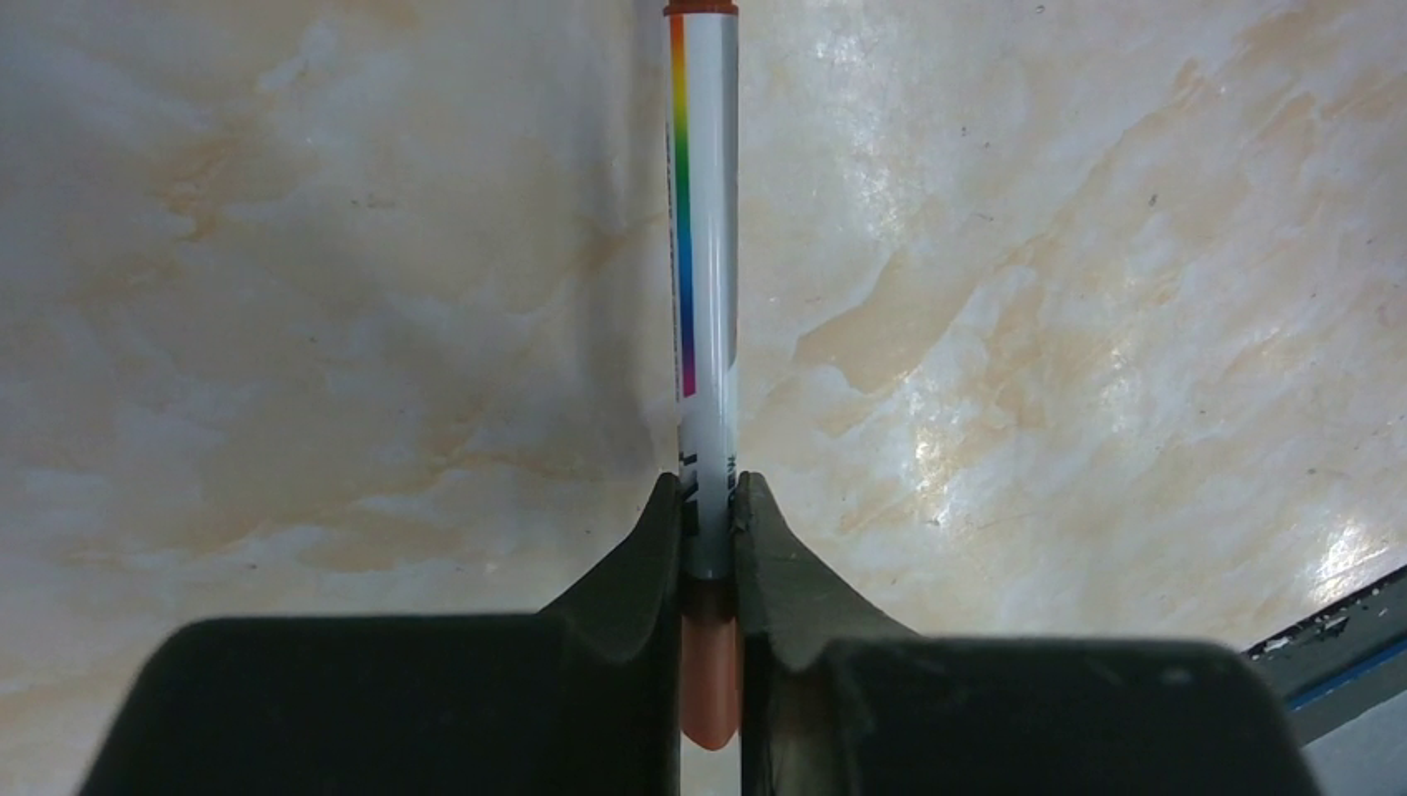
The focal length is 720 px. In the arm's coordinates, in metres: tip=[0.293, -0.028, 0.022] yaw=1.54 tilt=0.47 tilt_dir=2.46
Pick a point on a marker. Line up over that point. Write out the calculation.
Marker: pixel (710, 438)
Where the gripper would land: (701, 464)
Offset right in the picture ≈ -0.007 m
Offset up in the picture ≈ 0.026 m
Picture right, in the arm's axes = (cos(yaw), sin(yaw)) = (cos(1.54), sin(1.54)) = (0.031, 1.000)
Picture up, in the arm's axes = (-sin(yaw), cos(yaw)) = (-1.000, 0.031)
Move = offset right * picture right + offset up * picture up = -0.007 * (0.031, 1.000) + 0.026 * (-1.000, 0.031) = (-0.026, -0.006) m
Goal = tip + move = (0.293, -0.028) + (-0.026, -0.006) = (0.267, -0.034) m
Length of the move = sqrt((-0.026)^2 + (-0.006)^2) = 0.027 m
Lined up before the move (within 0.02 m)? 0.027 >= 0.02, so no
